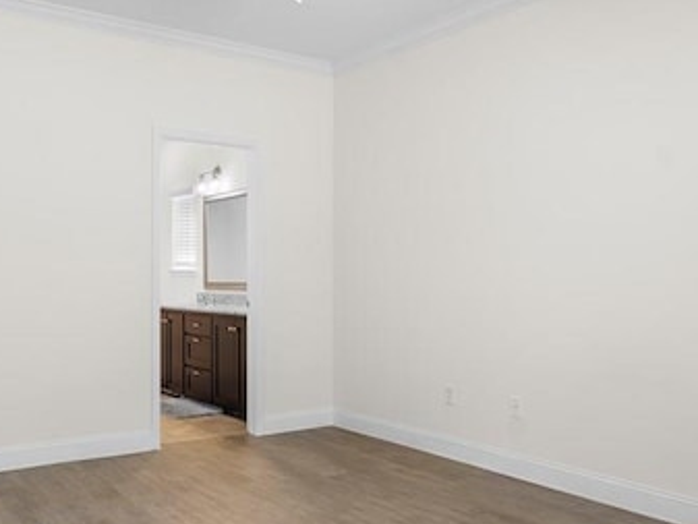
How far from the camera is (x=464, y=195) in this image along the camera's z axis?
4.71 m

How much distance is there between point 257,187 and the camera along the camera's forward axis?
5368 mm

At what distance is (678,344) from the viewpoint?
3.58 meters

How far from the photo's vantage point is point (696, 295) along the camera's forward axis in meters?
3.51

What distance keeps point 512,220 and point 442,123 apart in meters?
0.91

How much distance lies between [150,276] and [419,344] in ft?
6.23

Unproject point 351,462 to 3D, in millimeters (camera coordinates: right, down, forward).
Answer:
(7, 1281, 4575)

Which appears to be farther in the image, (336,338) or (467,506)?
(336,338)

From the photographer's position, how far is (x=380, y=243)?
17.6 feet

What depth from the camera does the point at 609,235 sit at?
12.7ft

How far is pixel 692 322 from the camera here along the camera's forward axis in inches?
139

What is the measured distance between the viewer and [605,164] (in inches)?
154

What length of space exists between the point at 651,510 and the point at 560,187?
68.6 inches

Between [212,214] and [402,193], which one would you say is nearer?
[402,193]

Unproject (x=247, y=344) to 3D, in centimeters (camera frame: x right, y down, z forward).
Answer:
(-79, 64, 552)

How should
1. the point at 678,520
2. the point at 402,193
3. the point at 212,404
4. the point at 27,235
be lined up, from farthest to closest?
the point at 212,404 → the point at 402,193 → the point at 27,235 → the point at 678,520

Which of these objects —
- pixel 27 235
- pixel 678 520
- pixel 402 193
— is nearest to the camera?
pixel 678 520

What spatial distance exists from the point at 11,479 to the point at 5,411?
42 centimetres

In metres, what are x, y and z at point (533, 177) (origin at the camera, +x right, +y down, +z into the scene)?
(1.07, -0.49, 4.29)

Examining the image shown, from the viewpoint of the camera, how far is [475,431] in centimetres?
457

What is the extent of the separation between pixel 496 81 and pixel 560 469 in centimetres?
232

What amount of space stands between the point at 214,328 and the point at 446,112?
2.68 metres
